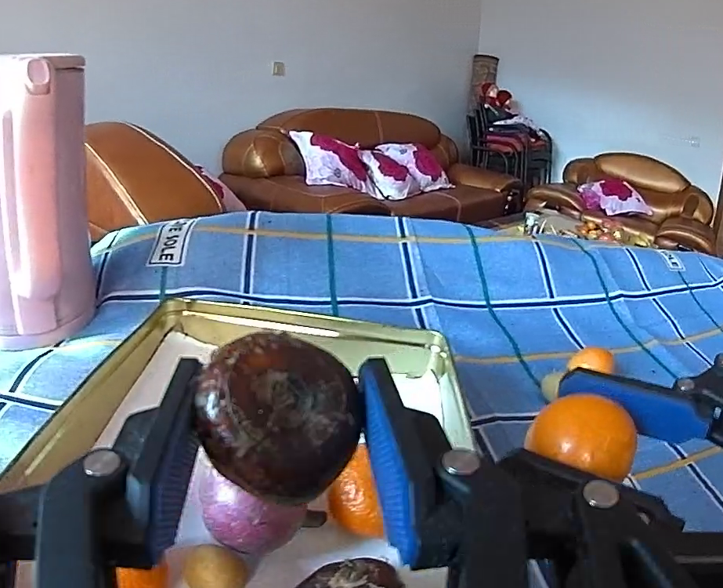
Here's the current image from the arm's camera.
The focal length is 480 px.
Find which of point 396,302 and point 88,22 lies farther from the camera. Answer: point 88,22
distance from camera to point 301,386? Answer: 0.3 feet
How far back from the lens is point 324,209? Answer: 7.3 feet
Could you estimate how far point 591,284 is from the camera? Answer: 1.6 feet
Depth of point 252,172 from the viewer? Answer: 8.3 feet
